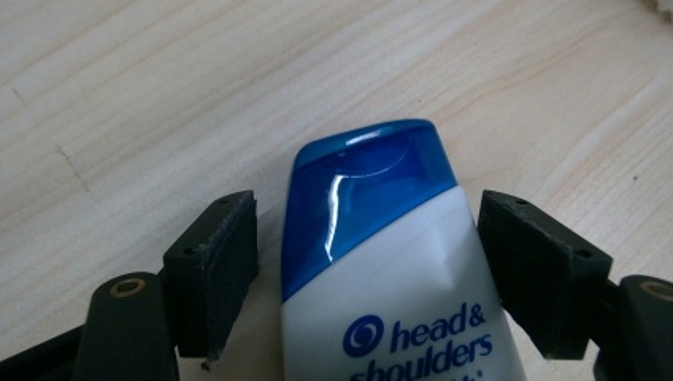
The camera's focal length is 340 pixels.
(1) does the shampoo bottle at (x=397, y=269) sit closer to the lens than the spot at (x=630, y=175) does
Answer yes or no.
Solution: Yes.
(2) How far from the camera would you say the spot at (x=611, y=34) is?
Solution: 13.6 centimetres.
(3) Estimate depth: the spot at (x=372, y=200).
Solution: 8.1 centimetres.
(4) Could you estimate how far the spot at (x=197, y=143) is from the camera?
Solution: 11.5 centimetres.
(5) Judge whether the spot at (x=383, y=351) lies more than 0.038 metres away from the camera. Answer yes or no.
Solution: Yes.
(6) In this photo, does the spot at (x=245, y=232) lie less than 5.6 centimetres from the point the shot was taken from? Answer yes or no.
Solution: No.
